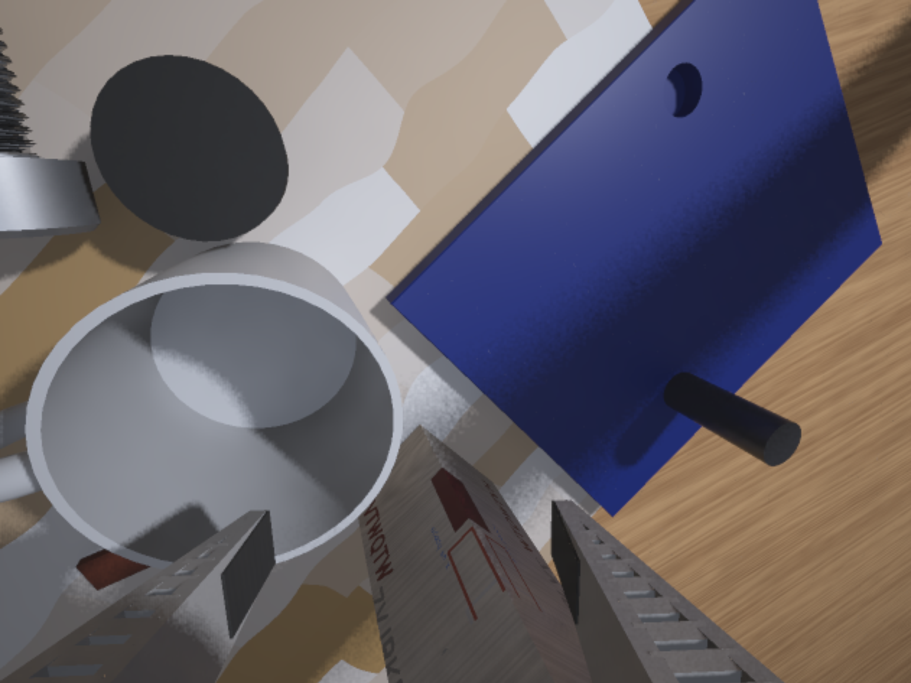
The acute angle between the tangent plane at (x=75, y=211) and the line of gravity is 21 degrees.
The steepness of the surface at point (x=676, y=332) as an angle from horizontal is 0 degrees.
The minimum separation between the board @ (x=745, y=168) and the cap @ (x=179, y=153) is 5.0 cm.
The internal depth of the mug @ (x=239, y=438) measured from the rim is 7.0 cm.
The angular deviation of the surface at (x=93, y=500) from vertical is 0 degrees.
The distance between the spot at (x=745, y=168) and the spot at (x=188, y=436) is 25.6 cm.
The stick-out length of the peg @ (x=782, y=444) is 5.6 cm.
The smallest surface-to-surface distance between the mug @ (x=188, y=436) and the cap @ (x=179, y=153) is 0.3 cm.
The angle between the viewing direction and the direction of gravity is 26 degrees.
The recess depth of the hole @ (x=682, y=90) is 0.9 cm.
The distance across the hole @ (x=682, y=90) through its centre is 2.0 cm.
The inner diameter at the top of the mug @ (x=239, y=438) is 7.3 cm.
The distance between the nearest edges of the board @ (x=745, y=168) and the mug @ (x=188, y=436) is 1.2 cm.
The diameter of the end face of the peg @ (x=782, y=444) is 2.1 cm.
